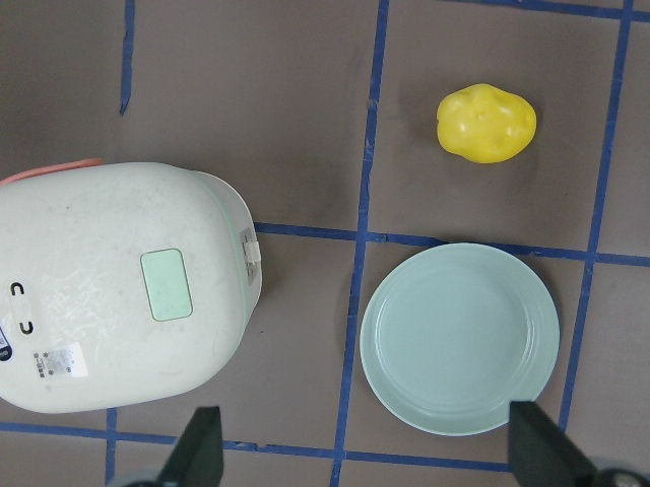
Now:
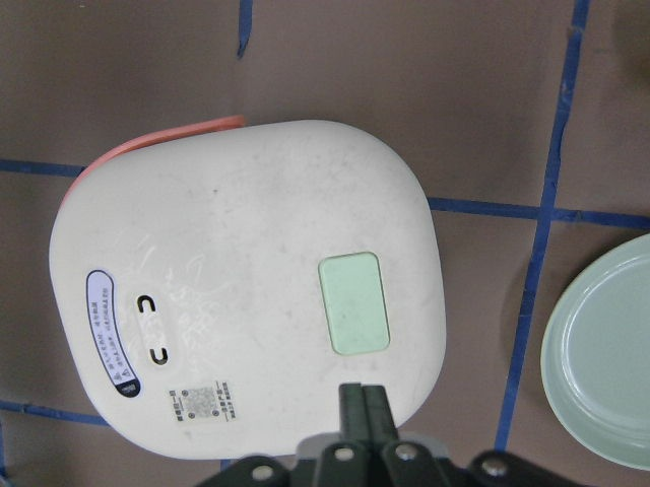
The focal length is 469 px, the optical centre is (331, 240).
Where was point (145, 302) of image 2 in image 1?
[16, 288]
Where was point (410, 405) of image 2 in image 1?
[211, 359]
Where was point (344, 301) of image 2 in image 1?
[159, 283]
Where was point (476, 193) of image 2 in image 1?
[309, 220]
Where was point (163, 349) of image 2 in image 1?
[29, 322]
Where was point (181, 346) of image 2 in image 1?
[42, 319]
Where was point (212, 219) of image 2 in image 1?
[66, 227]
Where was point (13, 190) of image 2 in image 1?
out of view
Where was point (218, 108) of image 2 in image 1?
[104, 154]
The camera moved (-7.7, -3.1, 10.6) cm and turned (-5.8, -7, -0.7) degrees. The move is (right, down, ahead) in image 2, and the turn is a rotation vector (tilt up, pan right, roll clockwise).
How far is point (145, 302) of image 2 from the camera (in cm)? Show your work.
Match in image 1: (16, 288)
Lens distortion: small
With the camera's turn undone = (16, 288) rotated by (5.8, 7, 0.7) degrees = (94, 235)
Disparity in y = 235 − 302 = -67 px
Pixels from centre = 235 − 240 = -5 px
Depth = (focal length × move down − pixels from centre × move ahead) / disparity = (469 × (-3.1) − (-5) × 10.6) / (-67) = (-1453.9 − (-53)) / (-67) = -1400.9 / (-67) = 20.9 cm
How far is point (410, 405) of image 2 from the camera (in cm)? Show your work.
Match in image 1: (211, 359)
Lens distortion: small
With the camera's turn undone = (211, 359) rotated by (5.8, 7, 0.7) degrees = (271, 306)
Disparity in x = 271 − 410 = -139 px
Pixels from centre = 271 − 331 = -60 px
Depth = (focal length × move right − pixels from centre × move ahead) / disparity = (469 × (-7.7) − (-60) × 10.6) / (-139) = (-3611.3 − (-636)) / (-139) = -2975.3 / (-139) = 21.4 cm
